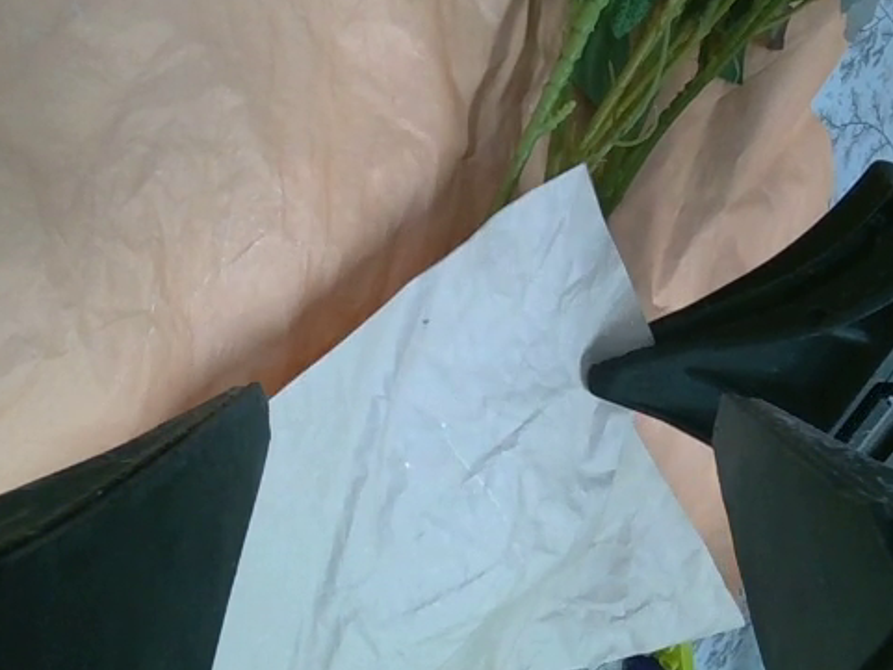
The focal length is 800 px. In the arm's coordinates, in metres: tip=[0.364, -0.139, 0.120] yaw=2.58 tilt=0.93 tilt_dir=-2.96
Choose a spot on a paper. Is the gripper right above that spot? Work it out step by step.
Paper: at (474, 555)
Spot straight below the gripper: (232, 304)
Error right in the image: about 0.079 m
Error up in the image: about -0.111 m
Image right, in the arm's axes = (cos(yaw), sin(yaw)) = (cos(2.58), sin(2.58)) = (-0.846, 0.533)
Image up, in the arm's axes = (-sin(yaw), cos(yaw)) = (-0.533, -0.846)
Move = error right * image right + error up * image up = 0.079 * (-0.846, 0.533) + (-0.111) * (-0.533, -0.846) = (-0.008, 0.136) m
Goal = tip + move = (0.364, -0.139) + (-0.008, 0.136) = (0.356, -0.003) m
Distance to move = sqrt((-0.008)^2 + 0.136^2) = 0.136 m
Lined up (within 0.02 m)? 0.136 >= 0.02, so no
